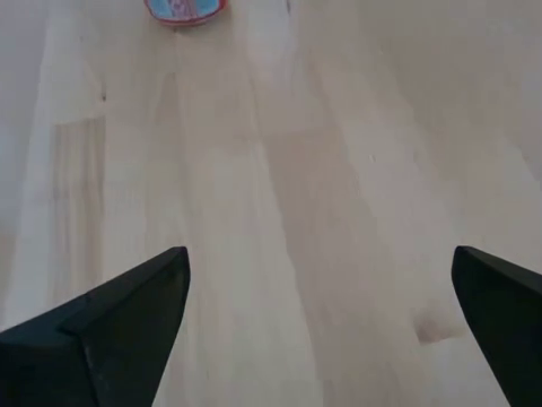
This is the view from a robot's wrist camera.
Say whether the point at (379, 206) sits closer to the lens than the point at (32, 326) does. (Y/N)
Answer: N
Is the point at (154, 48) located more distant from the camera compared to the point at (136, 243)? (Y/N)
Answer: Y
How far into the scene is the point at (381, 292), counting from the camera? Round it. Reply in plain English.
Answer: The point at (381, 292) sits 17 cm from the camera.
What distance is the point at (123, 371) from the camera at? Round it. Reply in plain English.
Answer: The camera sees the point at (123, 371) at a depth of 7 cm.
What's the distance between the point at (379, 206) and the point at (123, 371)? Round it. Reply in plain English.
Answer: Taking depth into account, the point at (379, 206) and the point at (123, 371) are 15 cm apart.
Report the depth value at the point at (221, 378). Round it. Reply in plain English.
Answer: The point at (221, 378) is at a depth of 16 cm.
Report the point-to-point distance between the point at (136, 243) and the point at (154, 48). Round it. Reply in plain English.
Answer: The straight-line distance between the point at (136, 243) and the point at (154, 48) is 15 cm.
